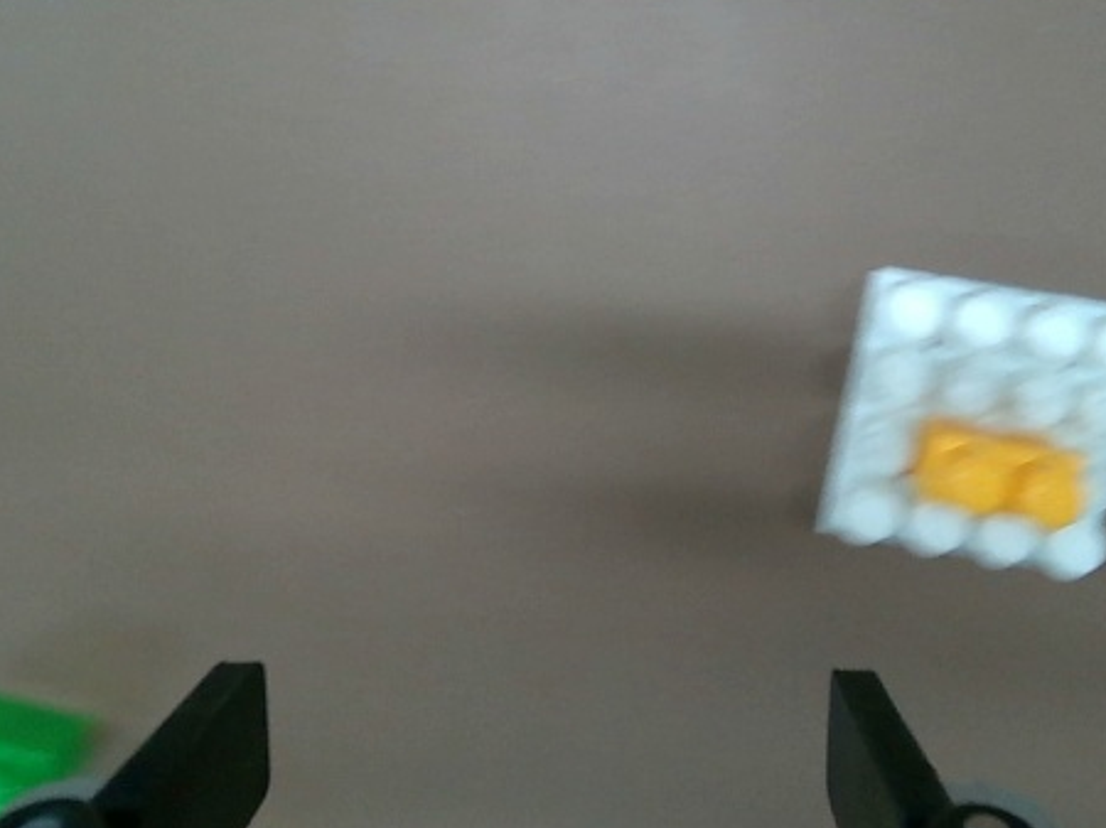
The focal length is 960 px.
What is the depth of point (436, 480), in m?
0.47
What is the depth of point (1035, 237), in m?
0.44
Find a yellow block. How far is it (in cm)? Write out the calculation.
Pixel: (974, 470)
Edge pixels: (993, 513), (1007, 435)
Size in pixels = √((1007 − 993)² + (513 − 435)²) = 79 px
True size ≈ 3.6 cm
Depth = focal length × true size ÷ size in pixels = 960 × 3.6 ÷ 79 = 43.7 cm
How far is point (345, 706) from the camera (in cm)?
49.5
